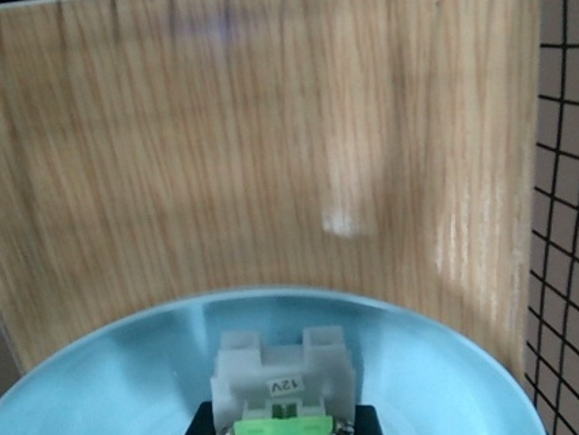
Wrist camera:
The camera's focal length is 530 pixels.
Camera-to-plate at column 86, row 426 range, in meters? Digits only.
0.158

Depth to the spot at column 181, row 260, please. Measure in meters. Digits only.
0.147

i need the depth for the spot at column 90, row 190
Measure in meters. Digits only.
0.140

Camera-wise, the spot at column 506, row 317 or the spot at column 44, row 90, which is closer?
spot at column 44, row 90

How much distance separates the camera from the spot at column 136, row 379, in meters? Digits only.
0.155

What distance is the spot at column 301, row 182 from the camera at, in meters? Digits only.
0.142

Find the distance between the spot at column 424, row 403 and the camera. Measure in meters. Digits only.
0.161

